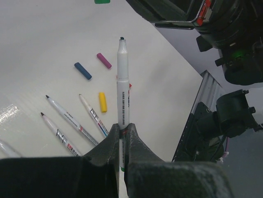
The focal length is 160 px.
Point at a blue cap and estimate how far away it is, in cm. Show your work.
Pixel: (82, 70)
Edge pixels: (75, 63), (90, 78)
Size in pixels = √((90 - 75)² + (78 - 63)²) = 21 px
Real size ≈ 4.4 cm
Depth = focal length · real size / size in pixels = 160 · 4.4 / 21 = 33.5 cm
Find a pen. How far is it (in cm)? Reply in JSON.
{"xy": [122, 78], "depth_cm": 11.9}
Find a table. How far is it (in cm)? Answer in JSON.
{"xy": [37, 37], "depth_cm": 31.4}
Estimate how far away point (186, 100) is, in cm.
49.8
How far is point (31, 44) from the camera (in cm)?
30.2
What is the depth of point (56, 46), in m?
0.33
